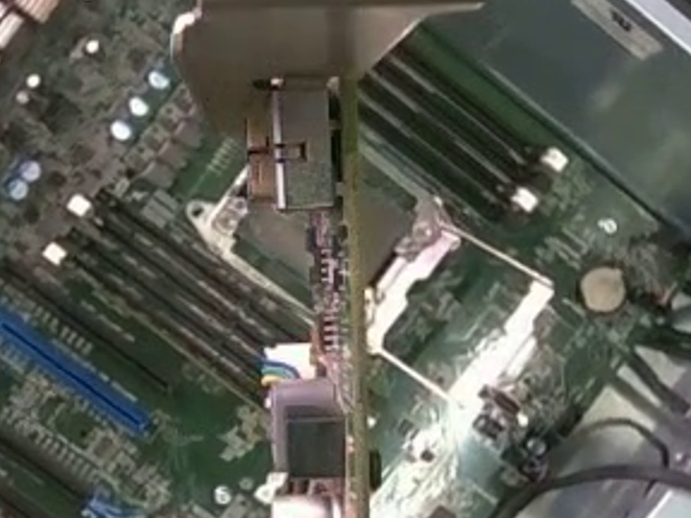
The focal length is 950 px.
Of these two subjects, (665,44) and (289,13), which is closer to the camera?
(289,13)

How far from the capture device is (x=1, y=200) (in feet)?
1.292

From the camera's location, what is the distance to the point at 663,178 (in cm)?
39.1

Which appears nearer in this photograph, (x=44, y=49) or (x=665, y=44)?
(x=665, y=44)

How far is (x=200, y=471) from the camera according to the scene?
15.82 inches

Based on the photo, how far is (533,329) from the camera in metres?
0.370

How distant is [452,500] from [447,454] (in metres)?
0.021

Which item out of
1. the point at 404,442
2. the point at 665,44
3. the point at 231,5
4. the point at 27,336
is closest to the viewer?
the point at 231,5

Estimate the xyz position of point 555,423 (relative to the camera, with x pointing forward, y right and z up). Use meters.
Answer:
(0.424, 0.092, -0.073)

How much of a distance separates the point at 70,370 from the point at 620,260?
0.794 ft

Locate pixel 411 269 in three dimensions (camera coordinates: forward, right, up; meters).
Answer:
(0.408, 0.027, -0.005)

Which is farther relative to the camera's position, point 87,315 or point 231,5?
point 87,315

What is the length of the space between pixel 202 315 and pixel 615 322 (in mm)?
181

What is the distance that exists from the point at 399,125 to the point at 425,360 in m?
0.101

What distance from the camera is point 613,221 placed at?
428 millimetres

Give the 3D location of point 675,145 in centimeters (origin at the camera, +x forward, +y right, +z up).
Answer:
(35.3, 11.5, 3.9)

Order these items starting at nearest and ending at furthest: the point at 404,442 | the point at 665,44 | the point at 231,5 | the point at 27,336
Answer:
the point at 231,5 → the point at 665,44 → the point at 27,336 → the point at 404,442

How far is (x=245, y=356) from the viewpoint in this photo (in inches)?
15.93

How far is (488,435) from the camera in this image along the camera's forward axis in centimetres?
41.7

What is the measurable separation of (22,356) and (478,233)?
0.665 ft

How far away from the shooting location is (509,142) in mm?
419

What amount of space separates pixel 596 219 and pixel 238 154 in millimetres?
157

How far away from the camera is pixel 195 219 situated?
15.91 inches
